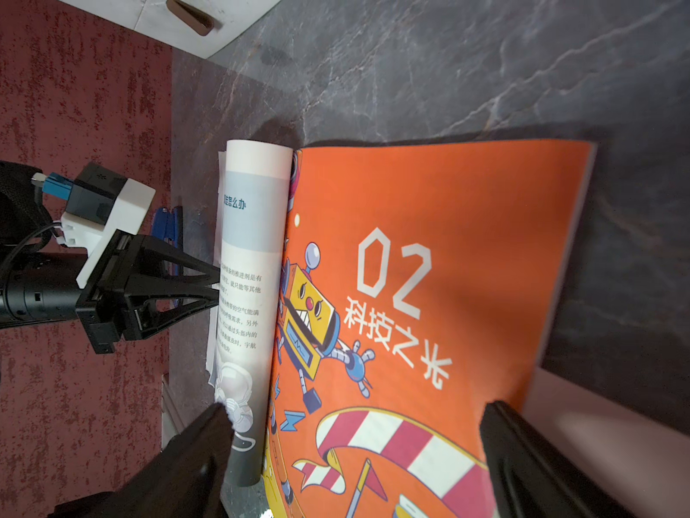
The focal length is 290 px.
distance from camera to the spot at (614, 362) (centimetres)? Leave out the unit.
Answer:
8.7
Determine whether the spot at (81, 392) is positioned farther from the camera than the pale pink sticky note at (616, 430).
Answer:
yes
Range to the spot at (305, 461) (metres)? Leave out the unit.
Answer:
0.205
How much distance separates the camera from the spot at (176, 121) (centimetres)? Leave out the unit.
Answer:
51.6
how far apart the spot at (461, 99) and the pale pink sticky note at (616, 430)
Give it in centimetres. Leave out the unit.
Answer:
12.2
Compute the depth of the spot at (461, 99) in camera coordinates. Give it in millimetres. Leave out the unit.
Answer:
122
